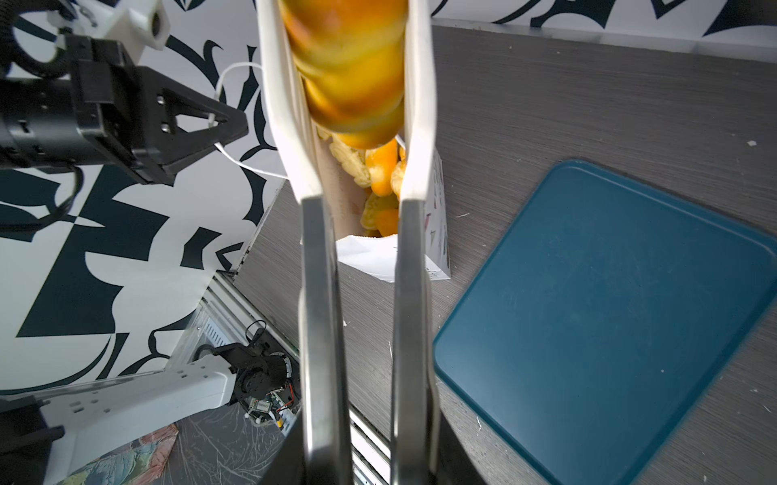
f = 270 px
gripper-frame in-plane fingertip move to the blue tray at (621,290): right by 0.339 metres, down by 0.126 metres
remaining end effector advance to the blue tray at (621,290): 0.234 metres
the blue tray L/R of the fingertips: right
